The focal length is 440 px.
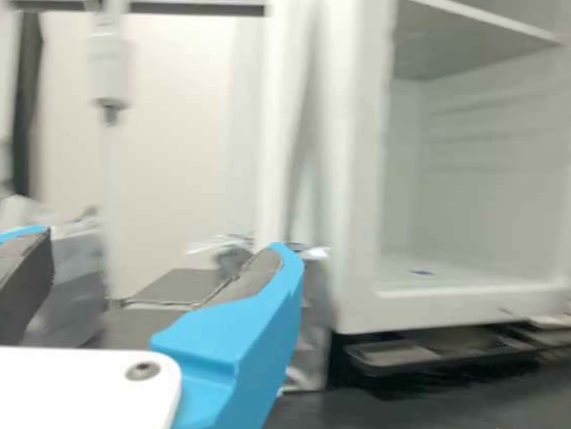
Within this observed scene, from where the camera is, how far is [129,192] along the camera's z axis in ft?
4.04

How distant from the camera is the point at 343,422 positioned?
0.32m

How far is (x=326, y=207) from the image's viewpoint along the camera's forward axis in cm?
40.9

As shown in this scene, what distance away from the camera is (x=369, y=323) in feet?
1.30

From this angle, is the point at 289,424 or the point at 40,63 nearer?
the point at 289,424

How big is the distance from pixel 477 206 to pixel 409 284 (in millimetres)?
226

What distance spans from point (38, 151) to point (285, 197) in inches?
44.56

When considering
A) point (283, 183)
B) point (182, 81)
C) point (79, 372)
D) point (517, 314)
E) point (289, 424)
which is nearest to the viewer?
point (79, 372)

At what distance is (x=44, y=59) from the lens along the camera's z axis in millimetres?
1231

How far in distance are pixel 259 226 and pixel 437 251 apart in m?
0.40

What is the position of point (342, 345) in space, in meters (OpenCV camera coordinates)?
(0.050, 0.115, 0.390)

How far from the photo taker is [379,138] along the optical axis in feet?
1.27

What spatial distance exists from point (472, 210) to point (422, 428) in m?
0.37

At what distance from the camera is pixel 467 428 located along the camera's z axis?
0.32 m

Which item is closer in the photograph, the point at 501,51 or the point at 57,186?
the point at 501,51

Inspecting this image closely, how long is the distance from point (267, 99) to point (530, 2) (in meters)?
0.39

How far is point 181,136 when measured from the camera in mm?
1206

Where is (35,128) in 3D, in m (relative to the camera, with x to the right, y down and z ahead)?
(-0.686, -0.238, 1.235)

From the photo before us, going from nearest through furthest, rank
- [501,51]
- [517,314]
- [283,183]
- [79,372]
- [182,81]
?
1. [79,372]
2. [283,183]
3. [517,314]
4. [501,51]
5. [182,81]

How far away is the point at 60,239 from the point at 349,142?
0.27 m

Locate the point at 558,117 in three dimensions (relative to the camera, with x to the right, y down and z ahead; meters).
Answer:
(0.311, -0.111, 0.512)

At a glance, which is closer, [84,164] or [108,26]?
[108,26]

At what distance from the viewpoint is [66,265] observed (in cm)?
40.6
